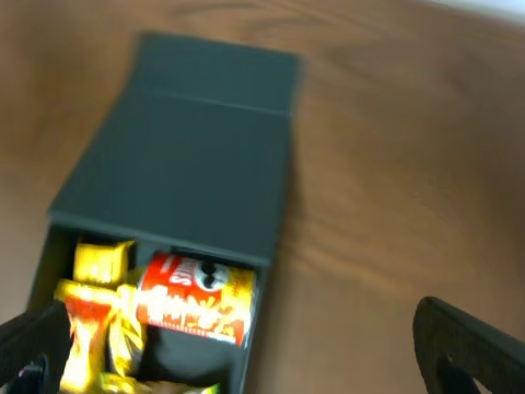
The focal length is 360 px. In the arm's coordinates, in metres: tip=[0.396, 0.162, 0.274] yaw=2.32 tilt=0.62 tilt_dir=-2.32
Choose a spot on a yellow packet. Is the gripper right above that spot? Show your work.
Yellow packet: pixel (100, 258)
Where the gripper would land: (250, 283)
Error right in the picture ≈ -0.149 m
Error up in the picture ≈ 0.020 m
Picture right, in the arm's axes = (cos(yaw), sin(yaw)) = (cos(2.32), sin(2.32)) = (-0.681, 0.732)
Picture up, in the arm's axes = (-sin(yaw), cos(yaw)) = (-0.732, -0.681)
Move = error right × picture right + error up × picture up = -0.149 × (-0.681, 0.732) + 0.020 × (-0.732, -0.681) = (0.087, -0.123) m
Goal = tip + move = (0.396, 0.162) + (0.087, -0.123) = (0.483, 0.039) m
Length of the move = √(0.087² + (-0.123)²) = 0.151 m
Lined up (within 0.02 m)? 0.151 ≥ 0.02, so no
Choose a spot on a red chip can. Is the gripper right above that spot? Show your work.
Red chip can: pixel (197, 293)
Where the gripper would land: (250, 283)
Error right in the picture ≈ -0.046 m
Error up in the picture ≈ -0.009 m
Picture right, in the arm's axes = (cos(yaw), sin(yaw)) = (cos(2.32), sin(2.32)) = (-0.681, 0.732)
Picture up, in the arm's axes = (-sin(yaw), cos(yaw)) = (-0.732, -0.681)
Move = error right × picture right + error up × picture up = -0.046 × (-0.681, 0.732) + (-0.009) × (-0.732, -0.681) = (0.038, -0.028) m
Goal = tip + move = (0.396, 0.162) + (0.038, -0.028) = (0.434, 0.134) m
Length of the move = √(0.038² + (-0.028)²) = 0.047 m
Lined up (within 0.02 m)? 0.047 ≥ 0.02, so no
